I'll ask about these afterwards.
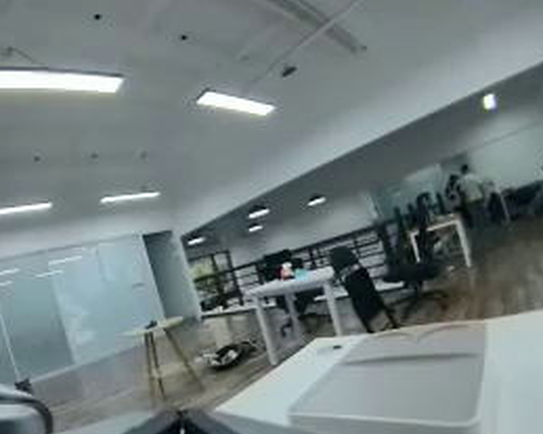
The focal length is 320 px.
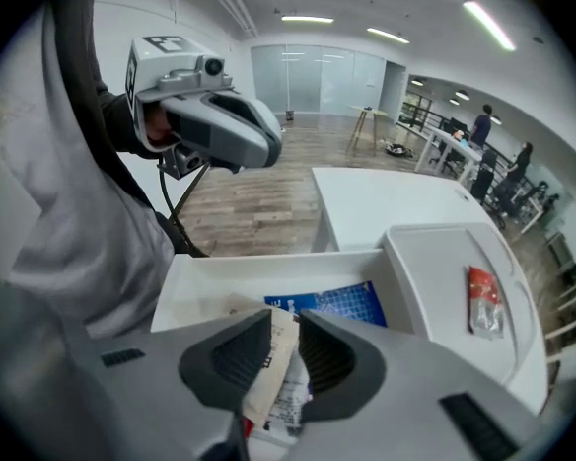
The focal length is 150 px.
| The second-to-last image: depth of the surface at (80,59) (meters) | 2.91 |
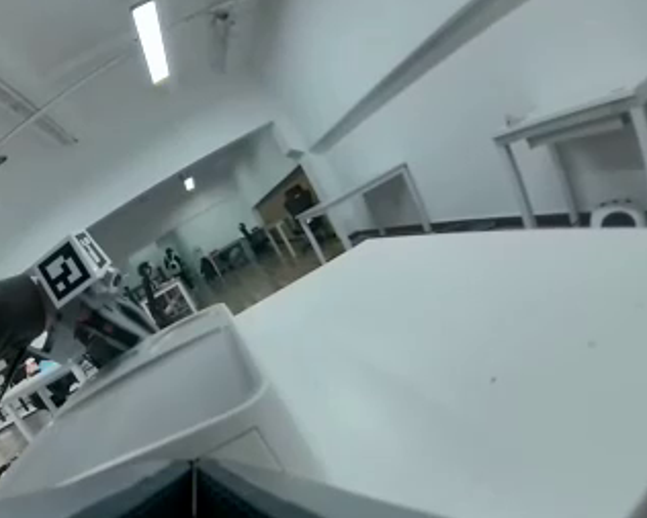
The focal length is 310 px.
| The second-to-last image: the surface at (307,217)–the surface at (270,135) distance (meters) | 1.24 |
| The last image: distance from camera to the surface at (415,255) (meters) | 0.48 |
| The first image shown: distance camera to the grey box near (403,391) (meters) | 0.29 |
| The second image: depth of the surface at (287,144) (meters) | 2.44 |
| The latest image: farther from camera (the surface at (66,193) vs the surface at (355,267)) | surface at (66,193) |
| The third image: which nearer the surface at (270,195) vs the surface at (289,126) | surface at (289,126) |
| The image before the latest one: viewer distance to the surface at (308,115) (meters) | 4.21 |
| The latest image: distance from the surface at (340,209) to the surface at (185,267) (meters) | 2.76 |
